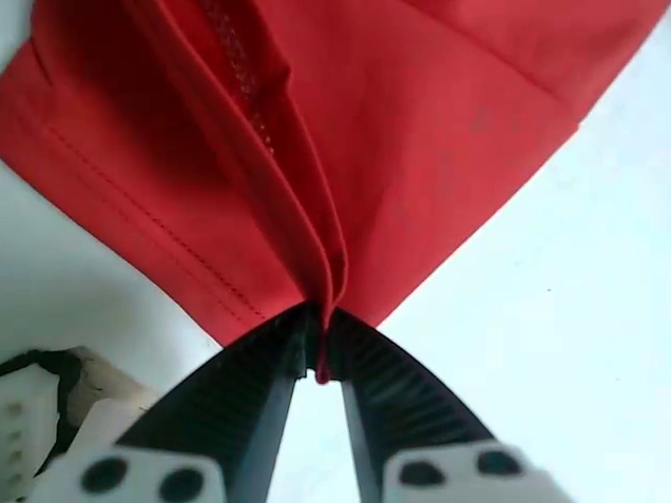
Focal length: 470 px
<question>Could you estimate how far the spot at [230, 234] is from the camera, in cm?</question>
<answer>Estimated at 15.2 centimeters.</answer>
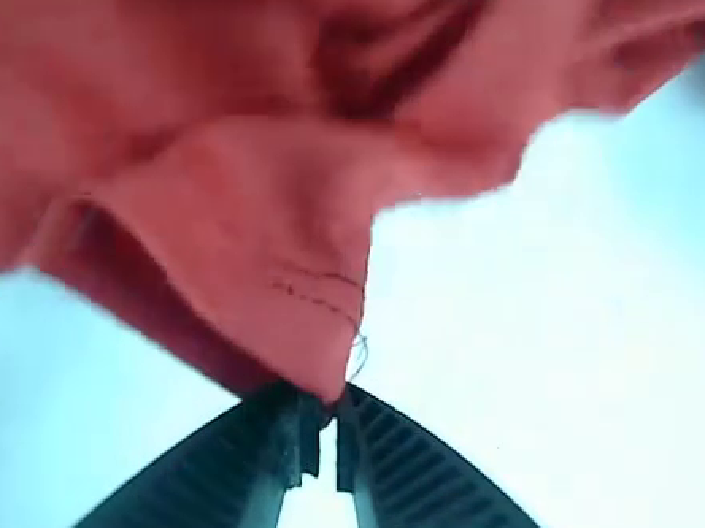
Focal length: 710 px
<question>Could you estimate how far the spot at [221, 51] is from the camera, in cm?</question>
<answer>Estimated at 16.0 centimeters.</answer>
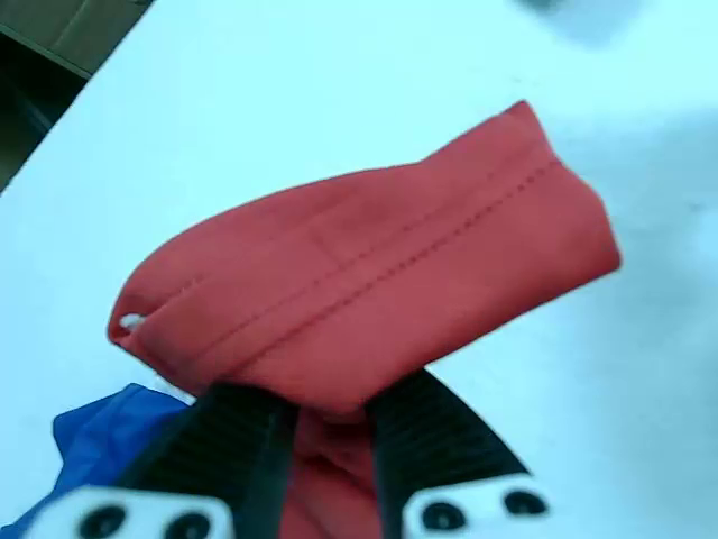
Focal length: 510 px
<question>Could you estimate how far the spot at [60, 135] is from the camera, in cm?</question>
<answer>Estimated at 43.6 centimeters.</answer>
